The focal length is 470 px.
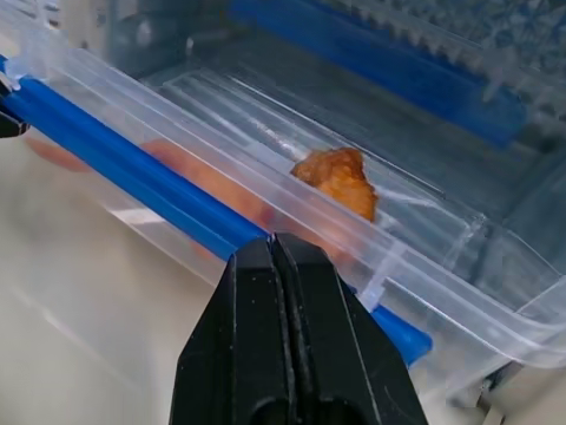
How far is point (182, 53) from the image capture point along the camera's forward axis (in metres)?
0.293

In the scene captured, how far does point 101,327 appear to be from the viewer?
0.675 feet

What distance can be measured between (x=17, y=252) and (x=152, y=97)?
0.134 meters

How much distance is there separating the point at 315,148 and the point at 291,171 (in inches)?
1.87

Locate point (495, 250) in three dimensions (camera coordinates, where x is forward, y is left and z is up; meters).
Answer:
(0.235, -0.104, -0.019)

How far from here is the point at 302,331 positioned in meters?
0.065

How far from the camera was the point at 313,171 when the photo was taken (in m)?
0.219

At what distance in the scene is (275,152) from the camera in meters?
0.262

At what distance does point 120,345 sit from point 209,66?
0.630ft

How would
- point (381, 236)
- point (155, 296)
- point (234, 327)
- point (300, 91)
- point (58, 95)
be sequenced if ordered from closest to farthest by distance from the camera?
1. point (234, 327)
2. point (381, 236)
3. point (58, 95)
4. point (155, 296)
5. point (300, 91)

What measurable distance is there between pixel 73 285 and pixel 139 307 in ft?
0.113

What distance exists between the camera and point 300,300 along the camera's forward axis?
0.226ft

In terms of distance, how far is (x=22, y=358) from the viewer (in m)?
0.186

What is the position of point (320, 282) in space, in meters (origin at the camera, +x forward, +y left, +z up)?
(0.073, -0.006, -0.011)

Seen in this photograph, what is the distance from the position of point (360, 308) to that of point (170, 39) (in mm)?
255

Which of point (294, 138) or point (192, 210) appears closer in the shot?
point (192, 210)

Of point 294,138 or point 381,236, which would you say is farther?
point 294,138

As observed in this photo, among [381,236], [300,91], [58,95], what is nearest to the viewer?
[381,236]

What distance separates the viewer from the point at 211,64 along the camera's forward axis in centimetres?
31.0

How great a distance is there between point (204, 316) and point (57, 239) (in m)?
0.197

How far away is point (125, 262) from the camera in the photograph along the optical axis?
23.4 centimetres

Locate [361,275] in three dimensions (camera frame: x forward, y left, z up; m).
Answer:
(0.115, -0.019, -0.015)
